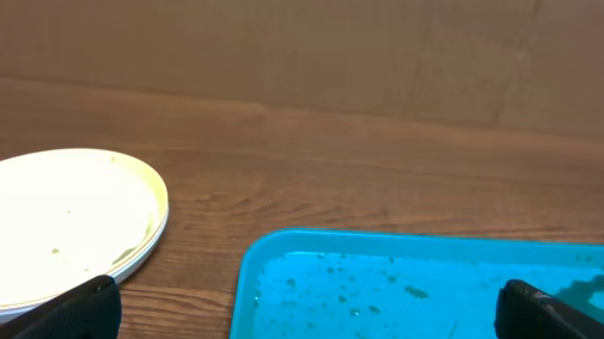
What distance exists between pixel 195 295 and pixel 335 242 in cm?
12.2

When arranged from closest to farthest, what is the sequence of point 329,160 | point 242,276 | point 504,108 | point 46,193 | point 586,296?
1. point 242,276
2. point 586,296
3. point 46,193
4. point 329,160
5. point 504,108

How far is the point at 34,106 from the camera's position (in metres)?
0.529

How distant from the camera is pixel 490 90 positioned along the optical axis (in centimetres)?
59.7

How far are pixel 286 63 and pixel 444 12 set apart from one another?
0.238m

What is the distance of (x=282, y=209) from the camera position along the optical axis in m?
0.391

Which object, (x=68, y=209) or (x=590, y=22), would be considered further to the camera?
(x=590, y=22)

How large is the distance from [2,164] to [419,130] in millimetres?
506

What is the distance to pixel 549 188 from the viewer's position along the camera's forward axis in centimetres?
47.6

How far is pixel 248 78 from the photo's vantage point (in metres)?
0.595

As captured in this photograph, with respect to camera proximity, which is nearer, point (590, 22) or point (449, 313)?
point (449, 313)

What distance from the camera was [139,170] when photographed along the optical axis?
14.52 inches

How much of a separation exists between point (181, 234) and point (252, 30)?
1.102 feet

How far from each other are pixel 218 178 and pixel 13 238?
186 millimetres

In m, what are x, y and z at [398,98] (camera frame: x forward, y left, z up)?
(0.608, -0.153, 0.112)

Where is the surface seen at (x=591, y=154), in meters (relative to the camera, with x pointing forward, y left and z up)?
(0.573, -0.437, 0.023)

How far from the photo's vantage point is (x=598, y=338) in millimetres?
65

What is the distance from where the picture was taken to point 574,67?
22.74 inches

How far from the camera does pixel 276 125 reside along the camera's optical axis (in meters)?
0.548

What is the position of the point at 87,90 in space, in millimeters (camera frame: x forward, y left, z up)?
(592, 326, 122)

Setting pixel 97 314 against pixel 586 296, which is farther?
pixel 586 296

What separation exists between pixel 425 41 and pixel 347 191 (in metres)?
0.283

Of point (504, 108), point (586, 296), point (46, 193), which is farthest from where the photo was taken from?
point (504, 108)
